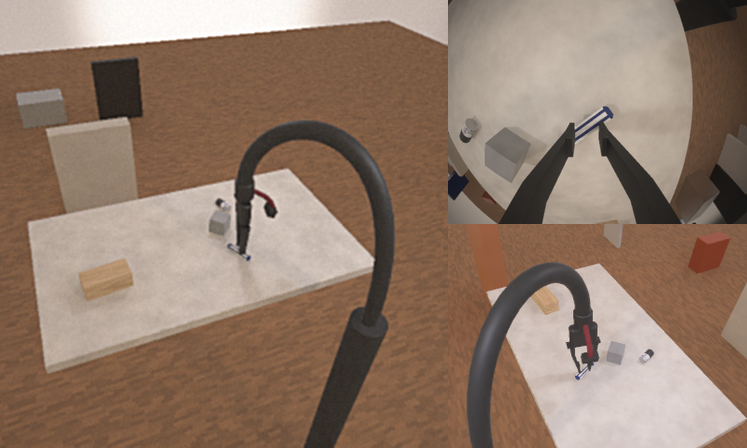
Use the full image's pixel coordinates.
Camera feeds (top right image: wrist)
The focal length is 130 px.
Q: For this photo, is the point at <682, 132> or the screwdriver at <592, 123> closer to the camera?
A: the screwdriver at <592, 123>
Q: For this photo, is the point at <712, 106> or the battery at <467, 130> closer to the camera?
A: the battery at <467, 130>
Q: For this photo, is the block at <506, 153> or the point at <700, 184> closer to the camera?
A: the block at <506, 153>
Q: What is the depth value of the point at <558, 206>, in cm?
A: 21.8 cm
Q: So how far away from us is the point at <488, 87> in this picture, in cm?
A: 13.0 cm
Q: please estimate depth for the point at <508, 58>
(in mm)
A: 122 mm
